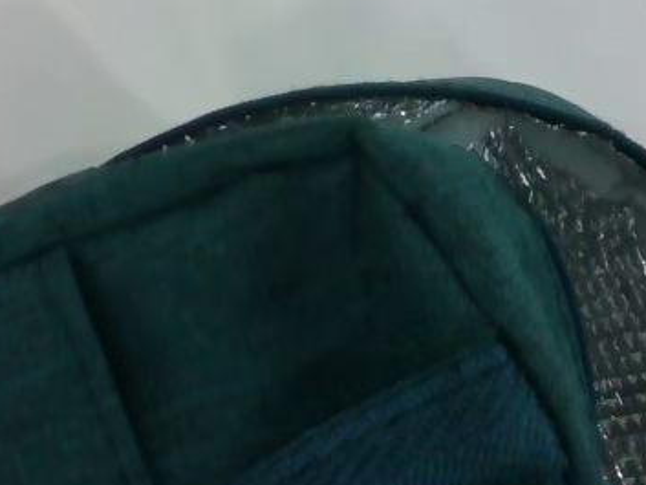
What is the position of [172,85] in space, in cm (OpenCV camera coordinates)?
(-6.1, -6.5, 45.3)

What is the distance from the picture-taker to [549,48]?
697 mm

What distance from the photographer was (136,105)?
433mm

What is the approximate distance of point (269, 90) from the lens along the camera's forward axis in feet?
1.622

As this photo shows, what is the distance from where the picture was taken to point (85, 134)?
0.409 m

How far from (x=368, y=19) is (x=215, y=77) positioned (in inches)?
5.07

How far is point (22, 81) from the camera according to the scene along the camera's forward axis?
1.311 feet

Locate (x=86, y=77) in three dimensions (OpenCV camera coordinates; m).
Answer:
(-0.090, -0.063, 0.422)

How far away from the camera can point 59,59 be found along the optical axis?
1.365ft

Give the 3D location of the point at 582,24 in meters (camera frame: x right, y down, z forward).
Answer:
(0.169, -0.143, 0.743)

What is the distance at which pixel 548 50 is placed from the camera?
27.33 inches

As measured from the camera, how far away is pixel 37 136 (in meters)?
0.394

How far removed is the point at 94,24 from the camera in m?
0.436

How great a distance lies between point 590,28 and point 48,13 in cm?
43.5
